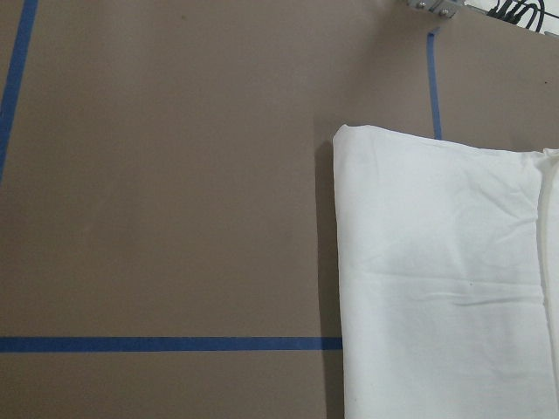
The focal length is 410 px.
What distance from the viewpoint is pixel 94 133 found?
315mm

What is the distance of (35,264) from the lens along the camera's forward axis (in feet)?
0.918

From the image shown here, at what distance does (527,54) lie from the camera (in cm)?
52.2

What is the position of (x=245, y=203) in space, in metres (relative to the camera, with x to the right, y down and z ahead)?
(-0.029, -0.007, 0.343)

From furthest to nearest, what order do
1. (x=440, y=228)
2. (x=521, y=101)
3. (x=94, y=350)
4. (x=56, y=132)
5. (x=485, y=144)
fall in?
(x=521, y=101), (x=485, y=144), (x=440, y=228), (x=56, y=132), (x=94, y=350)

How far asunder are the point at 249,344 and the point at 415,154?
0.813ft

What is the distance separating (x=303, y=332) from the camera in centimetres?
33.2

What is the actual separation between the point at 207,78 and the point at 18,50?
145mm

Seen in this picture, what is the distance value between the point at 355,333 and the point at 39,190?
0.882ft

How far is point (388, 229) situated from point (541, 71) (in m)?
0.342

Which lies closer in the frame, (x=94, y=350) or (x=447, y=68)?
(x=94, y=350)

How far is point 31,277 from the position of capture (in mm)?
277

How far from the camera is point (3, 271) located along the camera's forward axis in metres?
0.272

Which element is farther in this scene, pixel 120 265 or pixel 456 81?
pixel 456 81

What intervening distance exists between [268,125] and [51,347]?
24.2cm

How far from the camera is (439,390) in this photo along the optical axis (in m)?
0.358

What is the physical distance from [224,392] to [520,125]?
0.445 m

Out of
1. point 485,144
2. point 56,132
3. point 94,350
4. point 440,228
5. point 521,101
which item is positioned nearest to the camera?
point 94,350

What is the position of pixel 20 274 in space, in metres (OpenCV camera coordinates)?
(-0.176, 0.043, 0.275)

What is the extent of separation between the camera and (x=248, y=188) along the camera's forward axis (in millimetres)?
347

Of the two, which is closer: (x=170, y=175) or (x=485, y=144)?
(x=170, y=175)

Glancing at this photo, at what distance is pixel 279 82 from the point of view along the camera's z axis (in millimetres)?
384

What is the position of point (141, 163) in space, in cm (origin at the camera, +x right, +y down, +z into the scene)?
(-10.9, -3.8, 32.2)
